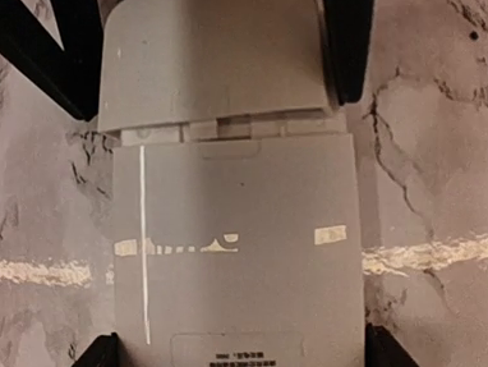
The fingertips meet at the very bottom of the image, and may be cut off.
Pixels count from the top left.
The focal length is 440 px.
Would you say the battery cover at (210, 47) is less than 1 inch from the gripper's fingertips? no
